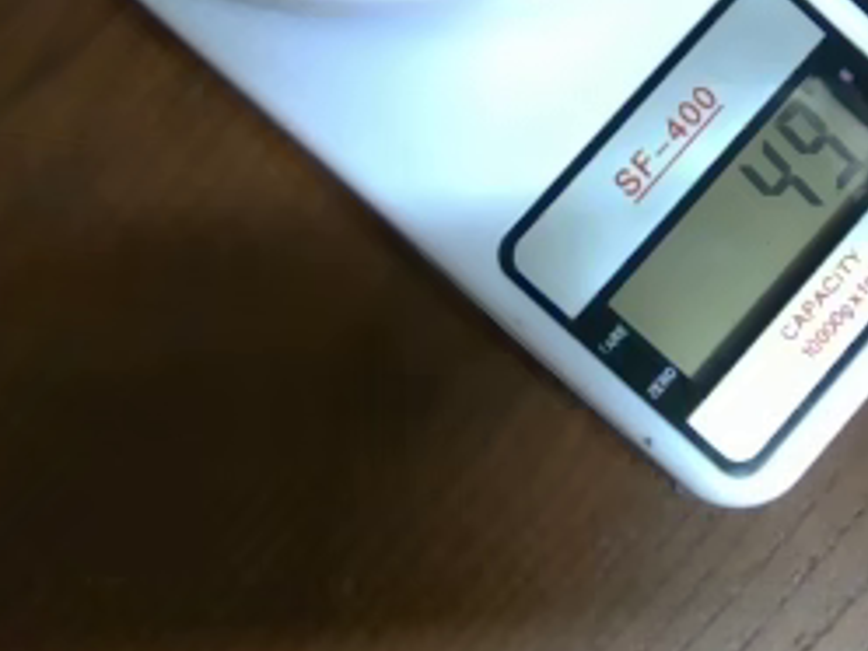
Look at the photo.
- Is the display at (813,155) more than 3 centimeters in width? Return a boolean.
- false
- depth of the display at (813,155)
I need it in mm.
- approx. 183 millimeters
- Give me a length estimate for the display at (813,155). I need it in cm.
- approx. 5.0 centimeters
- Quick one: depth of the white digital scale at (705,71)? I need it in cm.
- approx. 18.3 centimeters
